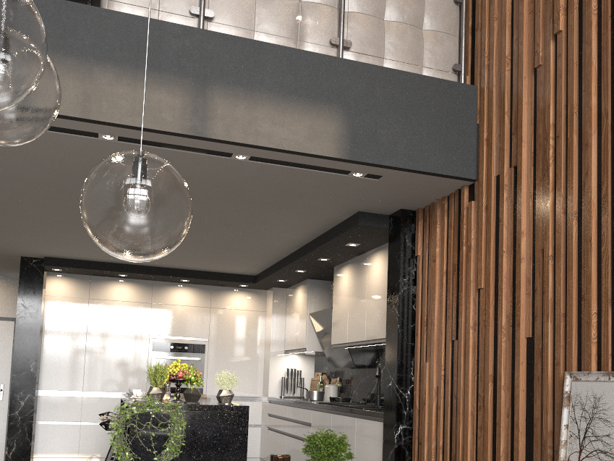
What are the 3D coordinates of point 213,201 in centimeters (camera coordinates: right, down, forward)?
(-68, -21, 473)

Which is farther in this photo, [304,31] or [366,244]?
[366,244]

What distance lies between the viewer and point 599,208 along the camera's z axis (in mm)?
3007

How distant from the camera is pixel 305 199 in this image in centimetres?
458

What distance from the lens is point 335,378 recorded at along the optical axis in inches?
277

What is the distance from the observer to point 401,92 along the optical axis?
156 inches

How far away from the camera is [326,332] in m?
6.87

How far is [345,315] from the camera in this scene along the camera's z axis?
607cm

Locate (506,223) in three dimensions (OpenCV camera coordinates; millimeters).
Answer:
(1138, -37, 3661)

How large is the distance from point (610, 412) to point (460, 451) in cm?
127

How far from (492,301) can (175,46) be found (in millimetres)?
2258

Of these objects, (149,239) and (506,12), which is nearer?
(149,239)

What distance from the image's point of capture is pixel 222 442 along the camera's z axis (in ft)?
15.5

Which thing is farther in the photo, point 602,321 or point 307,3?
point 307,3

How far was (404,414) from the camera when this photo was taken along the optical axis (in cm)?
438

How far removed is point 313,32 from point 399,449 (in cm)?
279

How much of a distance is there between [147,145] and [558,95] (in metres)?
2.22

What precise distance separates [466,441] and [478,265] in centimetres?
107

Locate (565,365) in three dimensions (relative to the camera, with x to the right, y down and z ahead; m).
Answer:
(1.27, 0.65, 3.04)

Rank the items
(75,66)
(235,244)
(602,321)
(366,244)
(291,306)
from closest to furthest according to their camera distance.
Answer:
1. (602,321)
2. (75,66)
3. (366,244)
4. (235,244)
5. (291,306)

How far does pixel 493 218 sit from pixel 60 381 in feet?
18.6

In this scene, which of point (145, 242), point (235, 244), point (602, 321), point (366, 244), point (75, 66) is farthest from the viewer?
point (235, 244)

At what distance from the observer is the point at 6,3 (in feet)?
3.38
